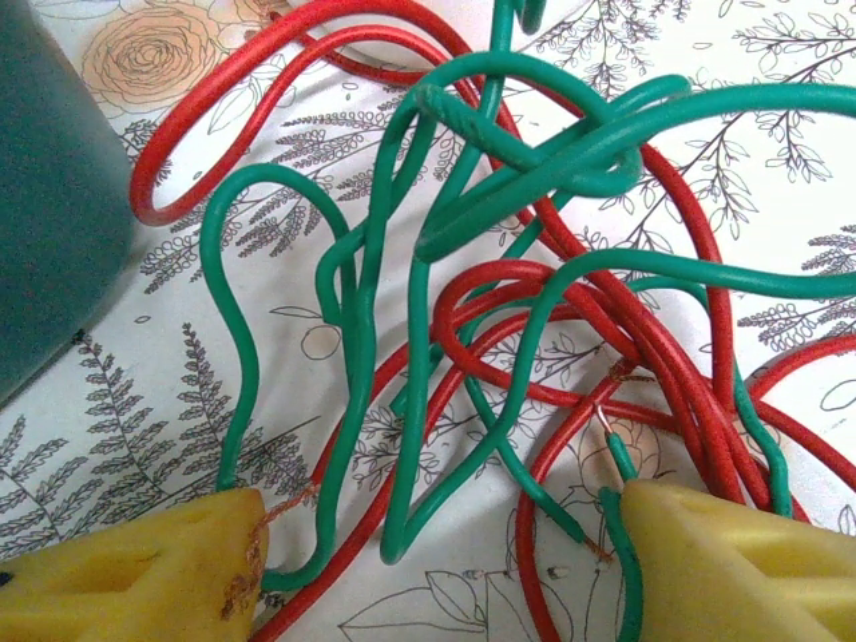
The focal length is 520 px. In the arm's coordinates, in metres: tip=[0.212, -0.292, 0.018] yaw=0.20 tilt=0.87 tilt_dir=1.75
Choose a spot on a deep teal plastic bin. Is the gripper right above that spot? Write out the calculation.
Deep teal plastic bin: pixel (67, 221)
Going straight down, the gripper lands at: (442, 514)
Offset right in the picture ≈ -0.067 m
Offset up in the picture ≈ 0.048 m
Picture right, in the arm's axes = (cos(yaw), sin(yaw)) = (cos(0.20), sin(0.20)) = (0.980, 0.199)
Picture up, in the arm's axes = (-sin(yaw), cos(yaw)) = (-0.199, 0.980)
Move = offset right × picture right + offset up × picture up = -0.067 × (0.980, 0.199) + 0.048 × (-0.199, 0.980) = (-0.075, 0.034) m
Goal = tip + move = (0.212, -0.292) + (-0.075, 0.034) = (0.137, -0.258) m
Distance to move = √((-0.075)² + 0.034²) = 0.082 m
Lined up (within 0.02 m)? 0.082 ≥ 0.02, so no
